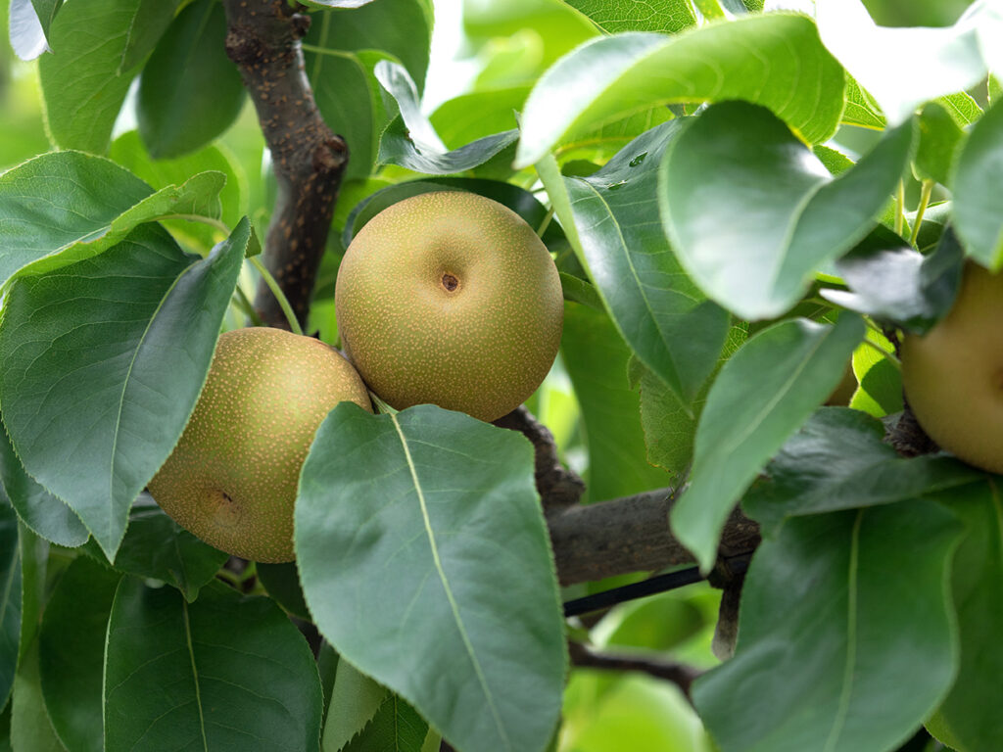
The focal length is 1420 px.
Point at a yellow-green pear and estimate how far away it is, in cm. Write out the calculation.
Pixel: (253, 440)
Edges: (207, 541), (301, 337)
Span in pixels = sqrt((301 - 207)^2 + (541 - 337)^2) = 225 px
Actual span ≈ 7.5 cm
Depth = focal length * actual span / span in pixels = 1420 * 7.5 / 225 = 47.3 cm
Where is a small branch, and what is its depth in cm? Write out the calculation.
Pixel: (631, 537)
Edges: (550, 540), (757, 531)
Span in pixels = sqrt((757 - 550)^2 + (540 - 531)^2) = 207 px
Actual span ≈ 8.1 cm
Depth = focal length * actual span / span in pixels = 1420 * 8.1 / 207 = 55.6 cm
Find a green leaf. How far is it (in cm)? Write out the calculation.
Pixel: (696, 76)
Edges: (528, 100), (835, 61)
Span in pixels = sqrt((835 - 528)^2 + (100 - 61)^2) = 309 px
Actual span ≈ 9.2 cm
Depth = focal length * actual span / span in pixels = 1420 * 9.2 / 309 = 42.3 cm
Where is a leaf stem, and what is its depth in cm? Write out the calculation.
Pixel: (278, 295)
Edges: (254, 256), (301, 333)
Span in pixels = sqrt((301 - 254)^2 + (333 - 256)^2) = 90 px
Actual span ≈ 3.4 cm
Depth = focal length * actual span / span in pixels = 1420 * 3.4 / 90 = 53.6 cm
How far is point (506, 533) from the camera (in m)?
0.428
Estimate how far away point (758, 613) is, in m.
0.421
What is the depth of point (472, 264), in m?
0.487
